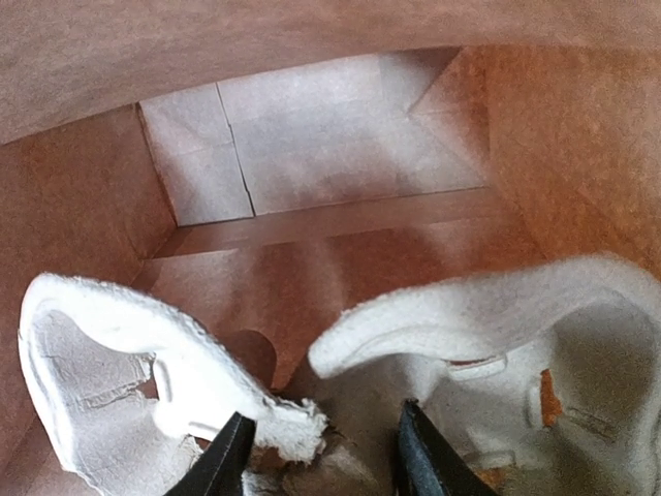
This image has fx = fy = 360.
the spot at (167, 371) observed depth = 0.11 metres
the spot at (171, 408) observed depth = 0.12 metres
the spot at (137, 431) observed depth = 0.12 metres
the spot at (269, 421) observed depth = 0.07 metres
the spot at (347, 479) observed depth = 0.07 metres
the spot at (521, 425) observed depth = 0.11 metres
